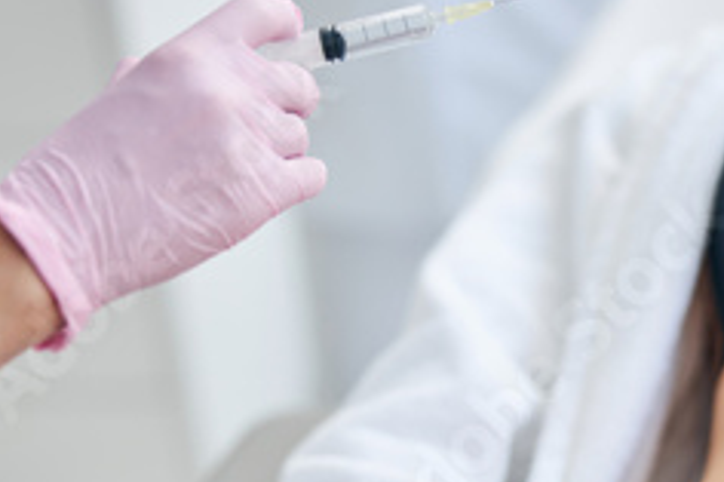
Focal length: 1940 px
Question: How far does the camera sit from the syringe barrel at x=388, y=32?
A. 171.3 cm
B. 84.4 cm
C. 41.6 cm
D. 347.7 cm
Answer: B. 84.4 cm

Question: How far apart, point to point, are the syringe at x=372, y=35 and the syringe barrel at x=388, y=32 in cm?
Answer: 0.7 cm

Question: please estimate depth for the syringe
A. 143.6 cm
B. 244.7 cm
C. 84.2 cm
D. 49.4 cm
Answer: C. 84.2 cm

